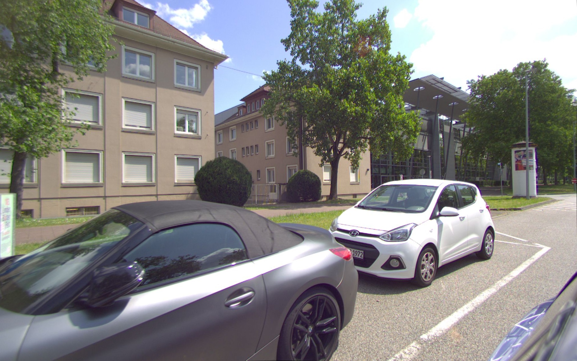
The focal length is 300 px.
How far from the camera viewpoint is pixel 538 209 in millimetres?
14650

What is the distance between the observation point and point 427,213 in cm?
446

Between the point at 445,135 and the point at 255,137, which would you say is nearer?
the point at 255,137

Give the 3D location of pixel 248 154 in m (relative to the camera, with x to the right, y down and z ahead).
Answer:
(-4.46, -2.74, 37.44)

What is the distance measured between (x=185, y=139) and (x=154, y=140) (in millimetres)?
2294

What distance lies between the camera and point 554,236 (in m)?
7.73

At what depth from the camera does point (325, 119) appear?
2019 centimetres

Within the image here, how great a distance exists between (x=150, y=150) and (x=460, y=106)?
66871 millimetres

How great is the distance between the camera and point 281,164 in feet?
107

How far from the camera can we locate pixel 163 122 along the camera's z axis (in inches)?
869

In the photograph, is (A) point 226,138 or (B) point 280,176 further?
(A) point 226,138

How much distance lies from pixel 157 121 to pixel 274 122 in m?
14.4

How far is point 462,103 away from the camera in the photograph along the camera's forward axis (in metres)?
62.8

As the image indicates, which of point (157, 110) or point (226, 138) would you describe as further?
point (226, 138)

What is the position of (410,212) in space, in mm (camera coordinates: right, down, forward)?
(1888, 513, 4482)

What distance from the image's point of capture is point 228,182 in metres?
19.8

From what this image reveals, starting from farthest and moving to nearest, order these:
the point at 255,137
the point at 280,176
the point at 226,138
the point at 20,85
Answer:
the point at 226,138
the point at 255,137
the point at 280,176
the point at 20,85

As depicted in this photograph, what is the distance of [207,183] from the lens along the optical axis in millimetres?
19906

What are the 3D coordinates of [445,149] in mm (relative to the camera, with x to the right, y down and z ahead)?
(39839, -6613, 74018)

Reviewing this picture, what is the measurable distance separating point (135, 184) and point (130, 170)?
98 centimetres

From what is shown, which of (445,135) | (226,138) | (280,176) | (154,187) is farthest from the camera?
(445,135)

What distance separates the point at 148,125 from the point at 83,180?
18.0ft

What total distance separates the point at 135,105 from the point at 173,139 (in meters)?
3.37
